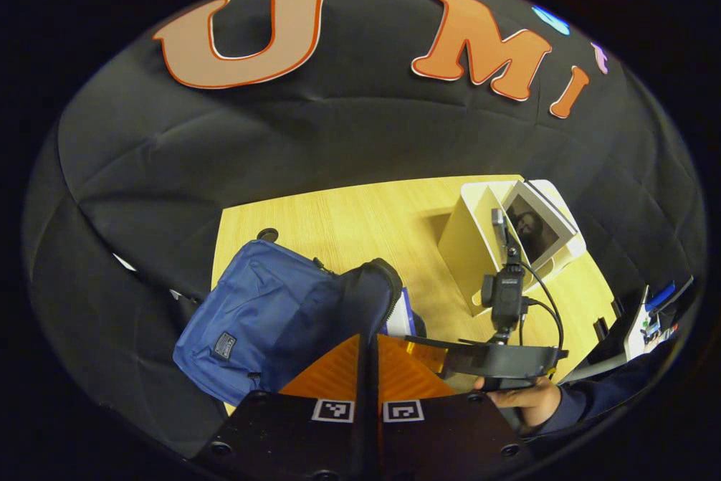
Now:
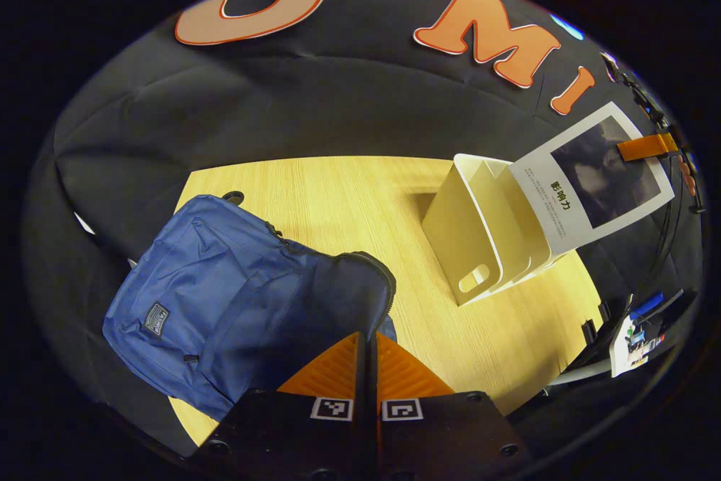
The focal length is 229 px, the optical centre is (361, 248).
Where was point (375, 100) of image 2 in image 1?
[384, 134]
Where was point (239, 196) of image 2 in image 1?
[273, 232]
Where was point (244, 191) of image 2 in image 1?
[277, 226]
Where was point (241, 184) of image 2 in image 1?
[273, 219]
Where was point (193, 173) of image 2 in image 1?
[225, 210]
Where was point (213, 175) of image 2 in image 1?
[244, 212]
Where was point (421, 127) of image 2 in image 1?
[429, 151]
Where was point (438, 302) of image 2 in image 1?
[455, 315]
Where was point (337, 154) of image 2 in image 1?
[356, 183]
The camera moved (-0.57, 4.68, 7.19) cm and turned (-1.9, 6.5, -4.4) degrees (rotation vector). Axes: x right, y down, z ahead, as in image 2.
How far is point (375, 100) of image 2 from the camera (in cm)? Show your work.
Match in image 1: (384, 134)
Lens distortion: too large to triangulate
Estimated depth: about 40.4 cm
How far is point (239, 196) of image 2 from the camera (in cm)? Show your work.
Match in image 1: (273, 232)
Lens distortion: too large to triangulate
Estimated depth: about 45.6 cm
